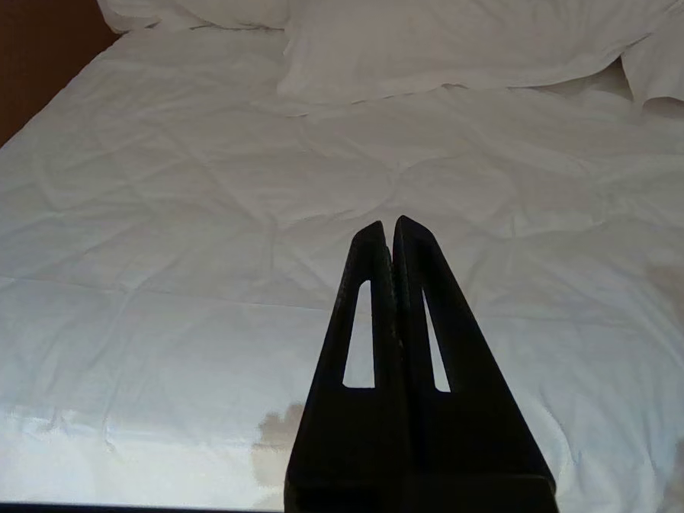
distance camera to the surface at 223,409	48.1cm.
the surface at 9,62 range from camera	175.7cm.
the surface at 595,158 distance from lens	73.8cm.
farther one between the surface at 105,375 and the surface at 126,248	The surface at 126,248.
